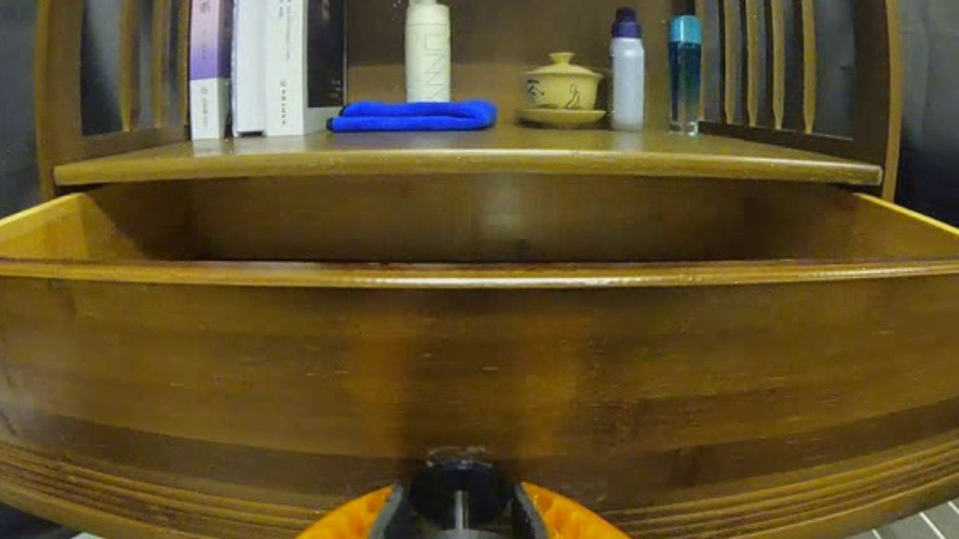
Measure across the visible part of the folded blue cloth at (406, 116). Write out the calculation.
True size ≈ 14.3 cm
Endpoints: (335, 118), (495, 114)
Apparent size = √((495 − 335)² + (118 − 114)²) = 160 px
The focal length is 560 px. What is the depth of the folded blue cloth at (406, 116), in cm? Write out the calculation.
Distance from the camera = focal length × true size ÷ apparent size = 560 × 14.3 ÷ 160 = 50.0 cm
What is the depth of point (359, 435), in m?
0.144
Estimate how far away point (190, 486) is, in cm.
15.3
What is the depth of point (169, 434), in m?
0.148
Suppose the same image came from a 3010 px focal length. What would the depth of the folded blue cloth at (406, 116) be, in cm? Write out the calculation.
Distance from the camera = focal length × true size ÷ apparent size = 3010 × 14.3 ÷ 160 = 269.0 cm
